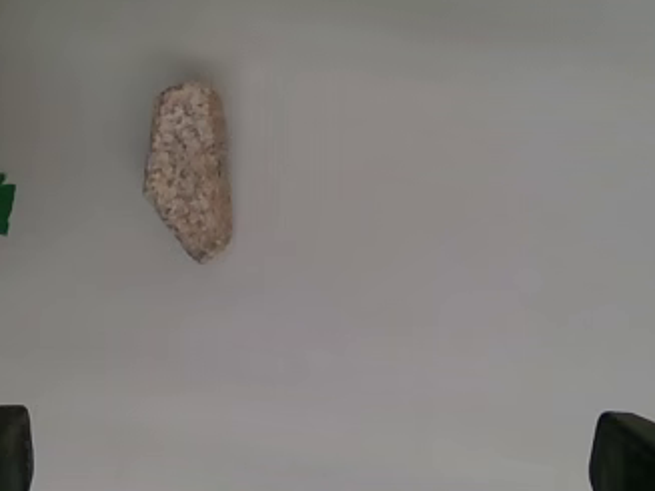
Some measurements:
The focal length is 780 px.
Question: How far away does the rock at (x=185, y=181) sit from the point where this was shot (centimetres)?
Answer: 30.5 centimetres.

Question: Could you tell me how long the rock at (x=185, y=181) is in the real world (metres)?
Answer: 0.067 metres end to end.

